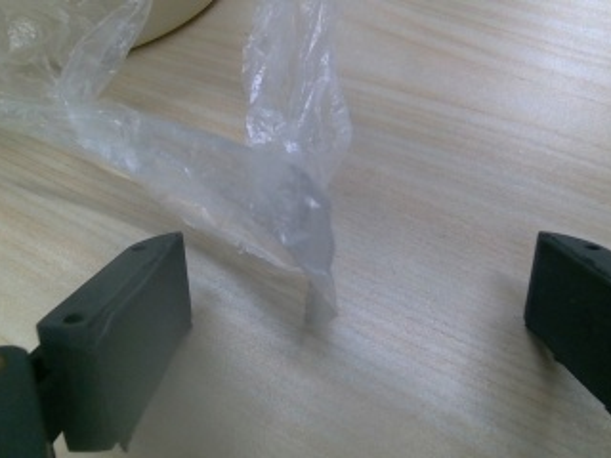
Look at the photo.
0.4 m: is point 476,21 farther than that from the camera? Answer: no
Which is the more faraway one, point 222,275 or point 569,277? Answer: point 222,275
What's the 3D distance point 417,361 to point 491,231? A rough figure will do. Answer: 0.05 m or so.
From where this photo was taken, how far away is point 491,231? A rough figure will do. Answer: The depth is 0.13 m.
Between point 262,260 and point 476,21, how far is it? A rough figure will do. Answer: About 0.14 m.
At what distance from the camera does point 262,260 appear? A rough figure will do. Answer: 0.13 m.
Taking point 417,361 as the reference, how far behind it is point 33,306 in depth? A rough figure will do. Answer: 0.02 m farther.
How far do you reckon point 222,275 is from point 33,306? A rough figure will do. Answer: Around 0.07 m, point to point.
